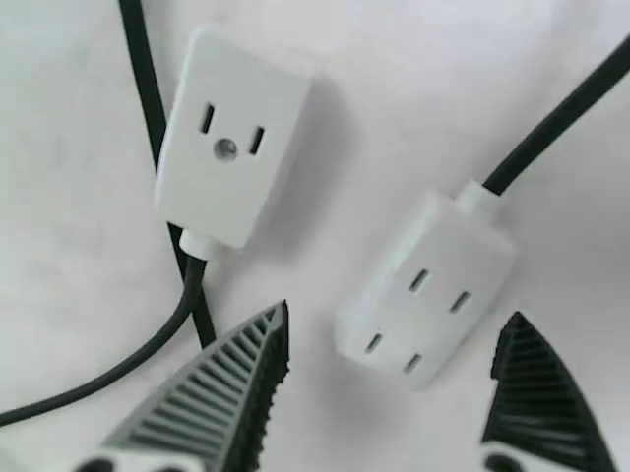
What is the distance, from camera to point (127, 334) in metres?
0.14

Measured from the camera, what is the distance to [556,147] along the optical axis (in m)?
0.11

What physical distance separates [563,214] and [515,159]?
27 mm

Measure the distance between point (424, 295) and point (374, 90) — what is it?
0.06m

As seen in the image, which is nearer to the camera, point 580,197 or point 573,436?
point 573,436

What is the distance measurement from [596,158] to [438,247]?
46 millimetres

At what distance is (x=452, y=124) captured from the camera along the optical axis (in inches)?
4.45

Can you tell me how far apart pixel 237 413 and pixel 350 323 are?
0.05 meters

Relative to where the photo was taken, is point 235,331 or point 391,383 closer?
point 235,331

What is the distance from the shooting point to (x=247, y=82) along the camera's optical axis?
95mm

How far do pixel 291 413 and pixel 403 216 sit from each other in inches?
3.12

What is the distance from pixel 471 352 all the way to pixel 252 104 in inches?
3.95

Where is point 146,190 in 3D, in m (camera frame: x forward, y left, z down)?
(0.123, 0.043, -0.011)

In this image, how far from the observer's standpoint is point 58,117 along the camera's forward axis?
0.380ft

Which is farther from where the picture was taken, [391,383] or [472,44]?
[391,383]

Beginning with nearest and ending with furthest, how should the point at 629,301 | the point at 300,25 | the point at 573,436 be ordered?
1. the point at 573,436
2. the point at 300,25
3. the point at 629,301

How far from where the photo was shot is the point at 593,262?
0.414 feet

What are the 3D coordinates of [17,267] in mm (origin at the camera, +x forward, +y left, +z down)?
(135, 86, 11)

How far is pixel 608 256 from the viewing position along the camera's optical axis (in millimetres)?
125

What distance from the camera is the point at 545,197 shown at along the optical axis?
4.71 inches

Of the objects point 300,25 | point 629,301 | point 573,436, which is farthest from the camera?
point 629,301

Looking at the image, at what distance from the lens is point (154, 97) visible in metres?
0.11

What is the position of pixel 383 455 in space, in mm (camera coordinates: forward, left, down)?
(159, -28, 80)
